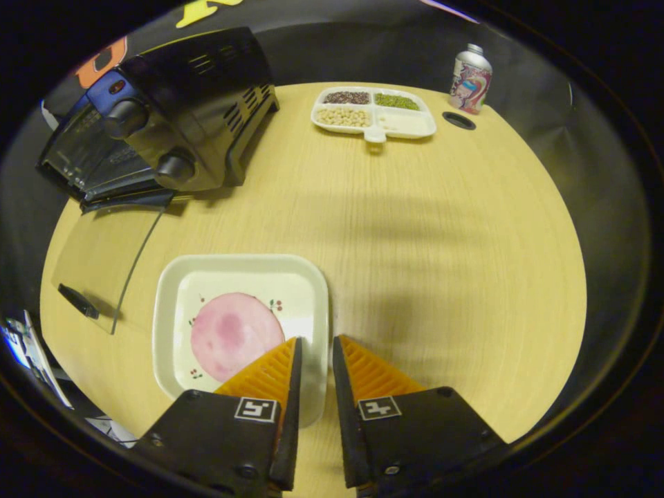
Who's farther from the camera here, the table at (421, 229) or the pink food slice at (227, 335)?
the table
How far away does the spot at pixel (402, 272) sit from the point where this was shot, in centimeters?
15.8 cm
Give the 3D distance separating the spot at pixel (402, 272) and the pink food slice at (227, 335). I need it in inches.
5.5 in
